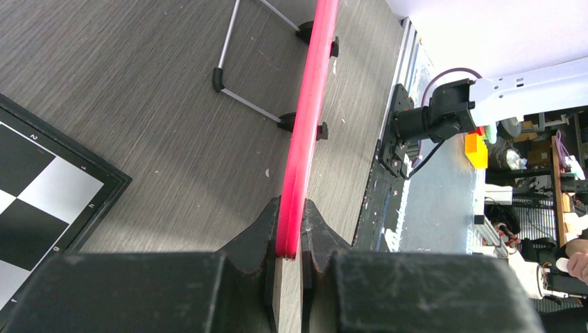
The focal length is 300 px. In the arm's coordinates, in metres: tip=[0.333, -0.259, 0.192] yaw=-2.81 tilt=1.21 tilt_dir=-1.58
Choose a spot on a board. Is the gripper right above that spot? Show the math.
Board: at (62, 186)
Going straight down, the gripper lands at: (166, 218)
Offset right in the image ≈ -0.082 m
Offset up in the image ≈ 0.019 m
Image right, in the arm's axes = (cos(yaw), sin(yaw)) = (cos(-2.81), sin(-2.81)) = (-0.946, -0.326)
Image up, in the arm's axes = (-sin(yaw), cos(yaw)) = (0.326, -0.946)
Move = offset right * image right + offset up * image up = -0.082 * (-0.946, -0.326) + 0.019 * (0.326, -0.946) = (0.084, 0.009) m
New position = tip + move = (0.333, -0.259) + (0.084, 0.009) = (0.417, -0.250) m
Distance to move = sqrt(0.084^2 + 0.009^2) = 0.084 m
Lined up (within 0.02 m)? 0.084 >= 0.02, so no
